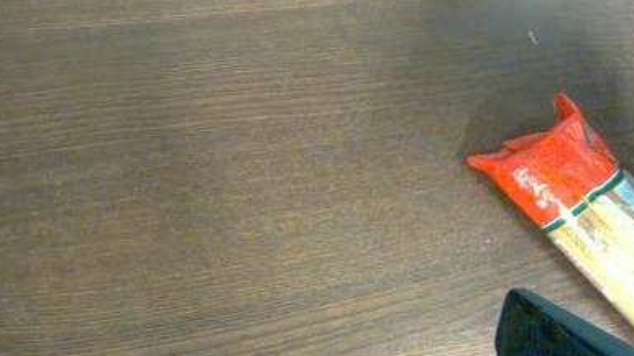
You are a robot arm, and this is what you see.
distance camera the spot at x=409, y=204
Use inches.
16.0 inches
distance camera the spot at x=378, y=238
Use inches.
15.5 inches
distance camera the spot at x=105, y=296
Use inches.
13.4 inches
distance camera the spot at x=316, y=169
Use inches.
15.8 inches
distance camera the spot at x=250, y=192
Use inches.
15.2 inches
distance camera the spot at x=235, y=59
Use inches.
16.6 inches
